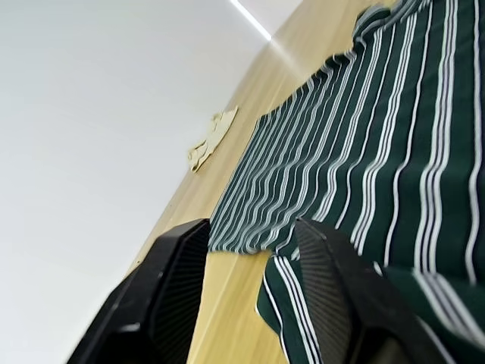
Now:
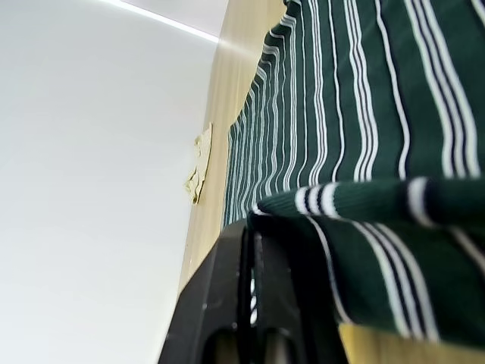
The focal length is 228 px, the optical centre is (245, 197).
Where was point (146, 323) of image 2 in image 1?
[102, 258]
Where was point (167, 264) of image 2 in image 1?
[142, 213]
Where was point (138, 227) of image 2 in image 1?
[129, 169]
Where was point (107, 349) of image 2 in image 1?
[57, 267]
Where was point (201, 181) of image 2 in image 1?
[208, 154]
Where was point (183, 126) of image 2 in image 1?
[205, 96]
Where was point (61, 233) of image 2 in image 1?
[55, 144]
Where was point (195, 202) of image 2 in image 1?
[194, 169]
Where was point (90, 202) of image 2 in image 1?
[94, 127]
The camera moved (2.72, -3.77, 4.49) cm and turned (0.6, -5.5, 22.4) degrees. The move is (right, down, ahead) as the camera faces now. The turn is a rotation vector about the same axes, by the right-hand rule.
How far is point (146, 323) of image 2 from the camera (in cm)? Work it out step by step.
In image 1: (102, 258)
Lens distortion: small
Corrected for the turn = (102, 258) rotated by (-0.6, 5.5, -22.4) degrees = (162, 301)
Parallax in y = 301 - 323 = -22 px
Pixels from centre = 301 - 197 = 104 px
Depth = (focal length * move down - pixels from centre * move ahead) / parallax = (228 * (-3.77) - 104 * 4.49) / (-22) = (-859.56 - 466.96) / (-22) = -1326.52 / (-22) = 60.3 cm
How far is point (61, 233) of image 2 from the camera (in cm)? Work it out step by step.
In image 1: (55, 144)
Lens distortion: small
Corrected for the turn = (55, 144) rotated by (-0.6, 5.5, -22.4) degrees = (84, 217)
Parallax in x = 84 - 61 = 23 px
Pixels from centre = 84 - 245 = -161 px
Depth = (focal length * move right - pixels from centre * move ahead) / parallax = (228 * 2.72 - (-161) * 4.49) / 23 = (620.16 - (-722.89)) / 23 = 1343.05 / 23 = 58.4 cm
